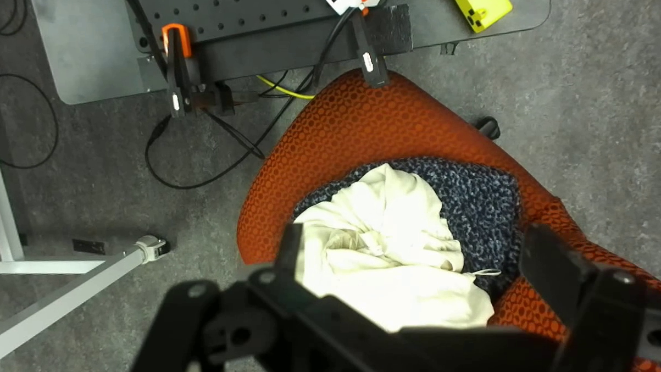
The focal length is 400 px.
<question>What distance is the orange chair seen at (359, 118) from the camera at? Answer in a sentence.</question>
<answer>The camera sees the orange chair seen at (359, 118) at a depth of 71.2 cm.</answer>
<question>What distance is point (296, 110) from the camera at? Answer in a sentence.</question>
<answer>The camera sees point (296, 110) at a depth of 123.3 cm.</answer>
<question>What distance is point (249, 176) from the camera at? Answer in a sentence.</question>
<answer>The camera sees point (249, 176) at a depth of 131.1 cm.</answer>
<question>What distance is point (129, 40) from the camera at? Answer in a sentence.</question>
<answer>The camera sees point (129, 40) at a depth of 50.4 cm.</answer>
<question>What distance is point (544, 263) from the camera at? Answer in a sentence.</question>
<answer>The camera sees point (544, 263) at a depth of 14.2 cm.</answer>
<question>What distance is point (441, 184) from the camera at? Answer in a sentence.</question>
<answer>The camera sees point (441, 184) at a depth of 62.8 cm.</answer>
